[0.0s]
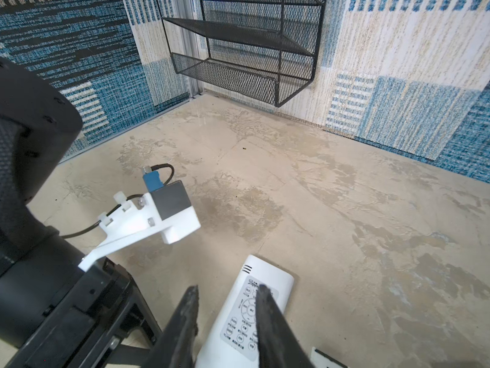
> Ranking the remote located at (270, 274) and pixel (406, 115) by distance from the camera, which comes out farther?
Pixel (406, 115).
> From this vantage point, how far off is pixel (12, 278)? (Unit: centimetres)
~10.3 cm.
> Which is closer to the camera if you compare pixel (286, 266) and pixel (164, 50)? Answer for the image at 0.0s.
Pixel (286, 266).
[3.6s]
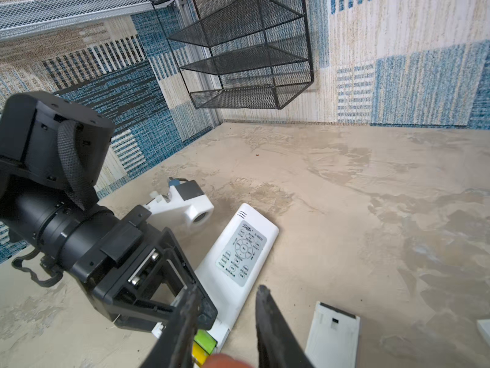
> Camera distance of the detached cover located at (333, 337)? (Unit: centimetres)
~15.1 cm.
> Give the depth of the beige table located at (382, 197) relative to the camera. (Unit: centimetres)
~27.0 cm.
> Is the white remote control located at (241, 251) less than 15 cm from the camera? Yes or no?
No.
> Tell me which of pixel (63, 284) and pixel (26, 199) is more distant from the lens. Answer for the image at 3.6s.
Pixel (63, 284).
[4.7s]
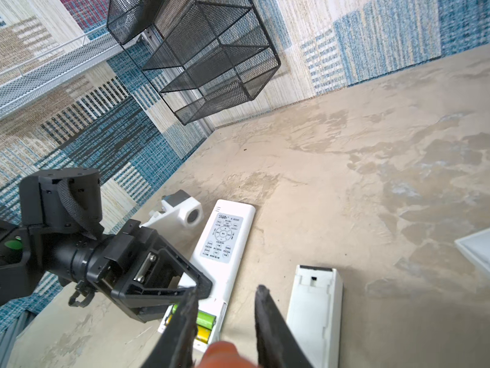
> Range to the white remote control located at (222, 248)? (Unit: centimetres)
~23.1 cm.
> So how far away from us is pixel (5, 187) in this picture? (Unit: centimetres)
~44.9 cm.
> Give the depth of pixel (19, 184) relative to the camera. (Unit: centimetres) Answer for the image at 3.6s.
~16.0 cm.
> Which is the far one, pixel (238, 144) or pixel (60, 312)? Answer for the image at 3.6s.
Pixel (238, 144).
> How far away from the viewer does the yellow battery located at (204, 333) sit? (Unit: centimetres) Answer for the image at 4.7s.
~17.7 cm.
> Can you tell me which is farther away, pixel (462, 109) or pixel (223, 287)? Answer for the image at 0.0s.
Pixel (462, 109).
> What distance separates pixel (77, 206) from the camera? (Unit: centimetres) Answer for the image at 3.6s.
~17.0 cm.
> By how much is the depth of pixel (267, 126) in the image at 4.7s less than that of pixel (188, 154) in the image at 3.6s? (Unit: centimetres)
8.7 cm.
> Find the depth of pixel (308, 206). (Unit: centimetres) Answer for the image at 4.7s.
~24.1 cm.
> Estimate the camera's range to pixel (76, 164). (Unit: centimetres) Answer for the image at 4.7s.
~53.8 cm.
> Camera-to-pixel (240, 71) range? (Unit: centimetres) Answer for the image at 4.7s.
~55.4 cm.
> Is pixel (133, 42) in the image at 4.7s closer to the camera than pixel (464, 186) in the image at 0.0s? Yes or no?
No.
